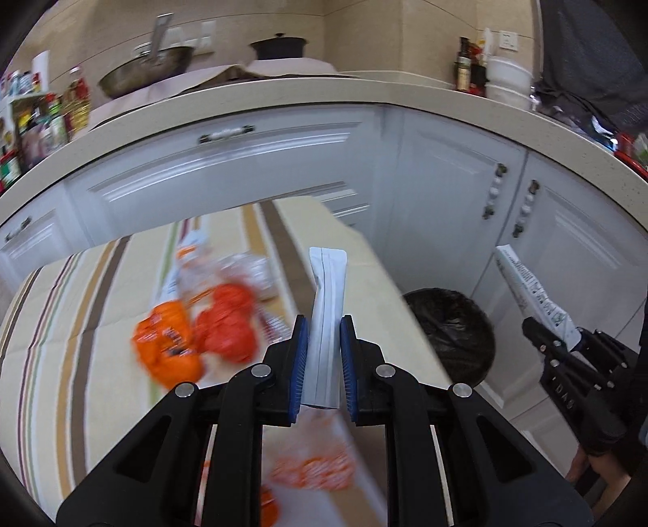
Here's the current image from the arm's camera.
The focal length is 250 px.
the point at [262, 136] depth beyond the point at [243, 404] (centimetres) ... 42.3
sensor-to-point at [354, 218] distance (centimetres) ... 76.5
nearest pick (the point at [504, 219], the point at [320, 385]) ... point at [320, 385]
